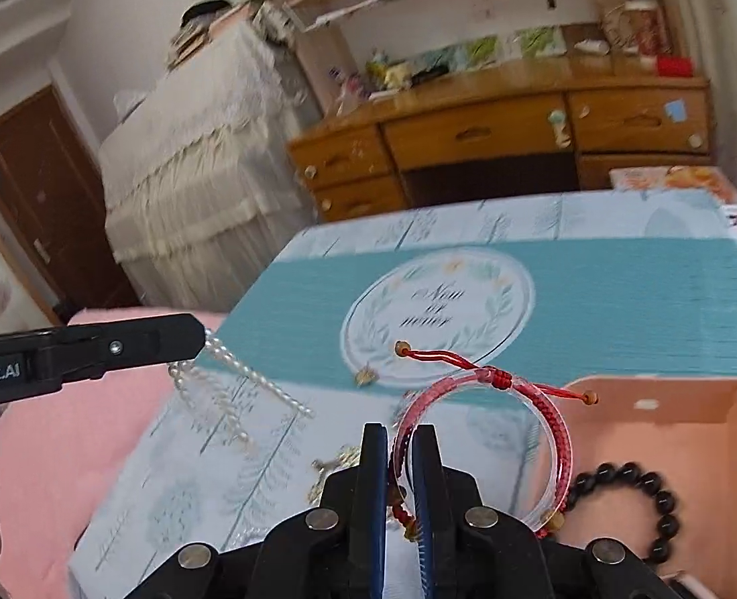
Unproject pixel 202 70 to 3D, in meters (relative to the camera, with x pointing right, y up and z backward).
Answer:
(-0.637, 0.881, -1.302)

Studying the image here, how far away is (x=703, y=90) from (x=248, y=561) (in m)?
1.028

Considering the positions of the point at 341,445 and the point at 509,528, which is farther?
the point at 341,445

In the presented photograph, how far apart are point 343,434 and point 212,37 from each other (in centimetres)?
157.5

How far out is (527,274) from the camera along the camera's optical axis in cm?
40.4

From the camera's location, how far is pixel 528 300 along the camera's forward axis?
372 mm

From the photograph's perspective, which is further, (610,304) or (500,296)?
(500,296)

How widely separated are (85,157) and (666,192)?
3.490 metres

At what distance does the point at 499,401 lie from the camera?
0.299 metres

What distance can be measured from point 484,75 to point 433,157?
35.5 centimetres

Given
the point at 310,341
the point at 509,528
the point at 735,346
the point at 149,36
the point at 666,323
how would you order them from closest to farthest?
the point at 509,528, the point at 735,346, the point at 666,323, the point at 310,341, the point at 149,36

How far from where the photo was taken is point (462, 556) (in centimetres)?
6.7

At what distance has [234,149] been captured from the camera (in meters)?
1.278

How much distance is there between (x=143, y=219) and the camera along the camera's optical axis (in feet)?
5.710

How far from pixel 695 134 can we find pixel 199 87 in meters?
1.589

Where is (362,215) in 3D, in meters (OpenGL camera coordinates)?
(-0.021, 0.270, -1.306)

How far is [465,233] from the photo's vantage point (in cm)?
51.5

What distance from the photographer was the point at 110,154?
1851 mm

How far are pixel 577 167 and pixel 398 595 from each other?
962mm

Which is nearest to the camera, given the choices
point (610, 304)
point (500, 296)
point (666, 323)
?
point (666, 323)

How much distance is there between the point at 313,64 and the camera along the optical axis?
1.298 meters

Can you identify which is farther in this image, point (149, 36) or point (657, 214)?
point (149, 36)

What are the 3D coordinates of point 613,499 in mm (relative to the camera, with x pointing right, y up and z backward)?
(149, -120, -196)
